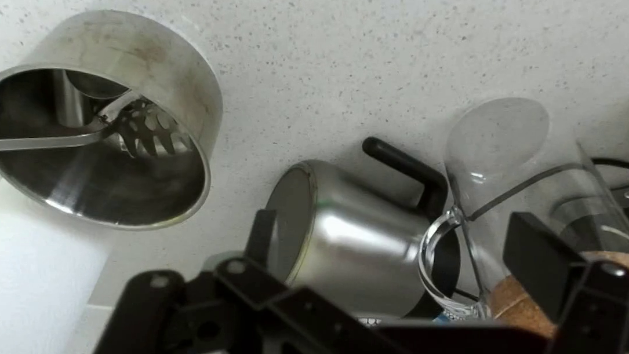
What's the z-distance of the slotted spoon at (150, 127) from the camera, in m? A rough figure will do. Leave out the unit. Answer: 0.41
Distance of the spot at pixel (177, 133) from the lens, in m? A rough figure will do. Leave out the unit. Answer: 0.42
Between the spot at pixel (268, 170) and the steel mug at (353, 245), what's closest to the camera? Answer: steel mug at (353, 245)
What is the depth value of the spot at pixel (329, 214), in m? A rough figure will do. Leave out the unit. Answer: 0.37
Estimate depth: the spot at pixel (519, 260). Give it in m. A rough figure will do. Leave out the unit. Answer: 0.15
